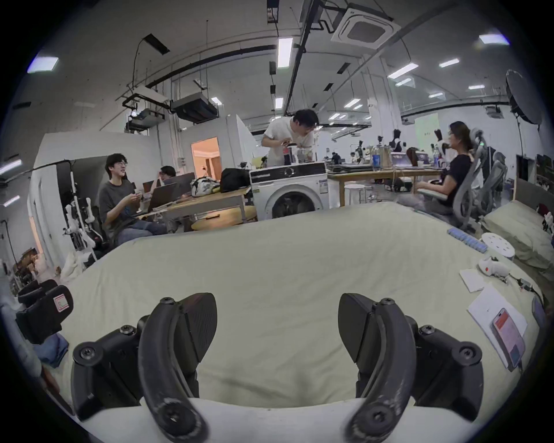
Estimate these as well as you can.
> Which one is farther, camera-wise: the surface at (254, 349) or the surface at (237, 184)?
The more distant is the surface at (237, 184).
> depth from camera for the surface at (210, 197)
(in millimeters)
Estimated at 1054 millimetres.
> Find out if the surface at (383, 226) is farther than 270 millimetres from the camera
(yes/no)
Yes.
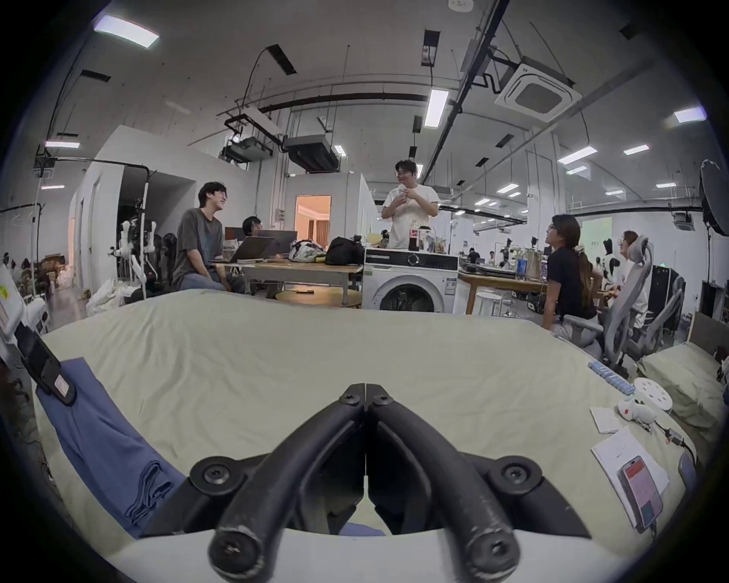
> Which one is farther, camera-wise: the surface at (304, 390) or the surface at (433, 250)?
The more distant is the surface at (433, 250).
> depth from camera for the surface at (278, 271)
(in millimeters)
Estimated at 1293 millimetres.
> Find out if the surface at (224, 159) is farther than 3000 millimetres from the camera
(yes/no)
Yes.
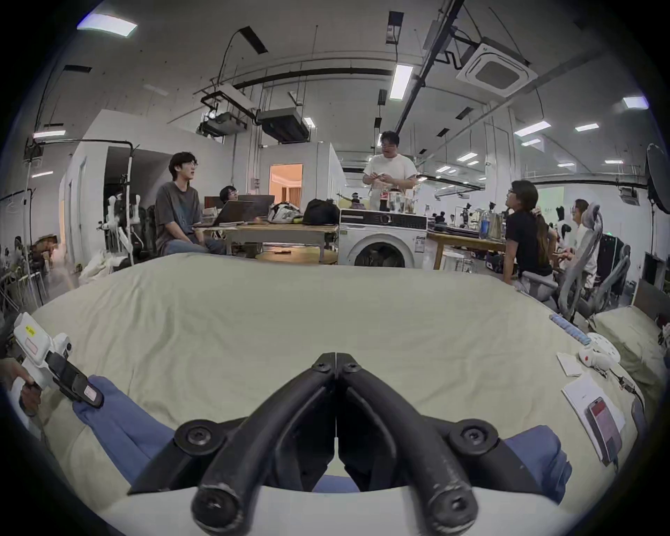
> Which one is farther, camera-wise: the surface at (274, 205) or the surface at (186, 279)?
The more distant is the surface at (274, 205).
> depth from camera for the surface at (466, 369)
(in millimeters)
Estimated at 277 millimetres.
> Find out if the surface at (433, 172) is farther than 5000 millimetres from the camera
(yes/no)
Yes.
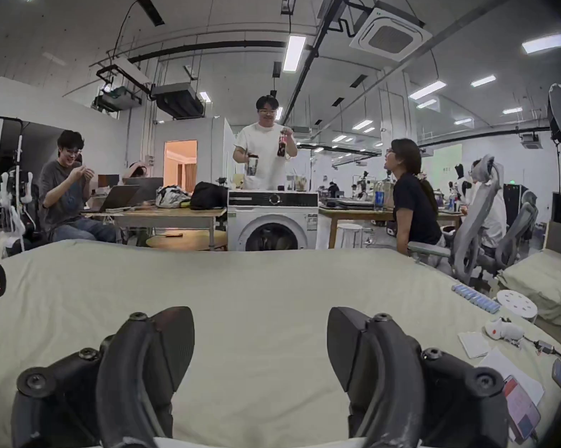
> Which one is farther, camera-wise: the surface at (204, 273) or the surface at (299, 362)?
The more distant is the surface at (204, 273).
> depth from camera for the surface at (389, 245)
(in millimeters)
Estimated at 3085 millimetres.
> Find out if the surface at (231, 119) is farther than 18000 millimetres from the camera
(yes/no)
No.
